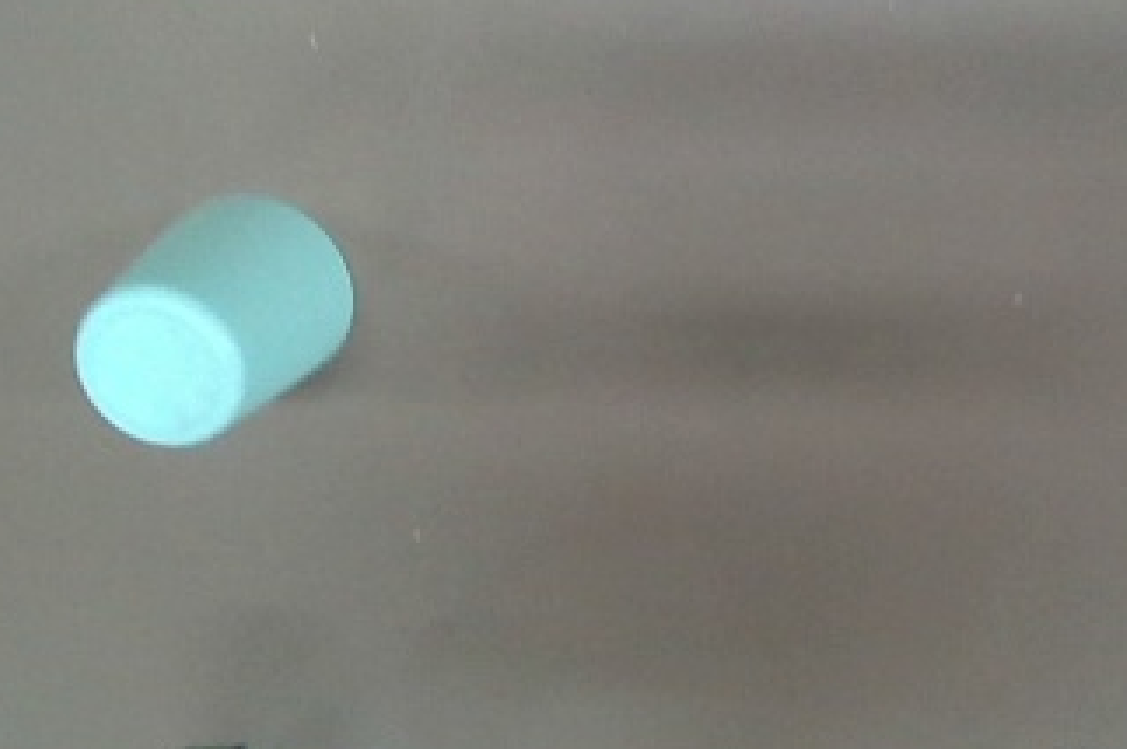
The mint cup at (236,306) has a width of 6 cm.
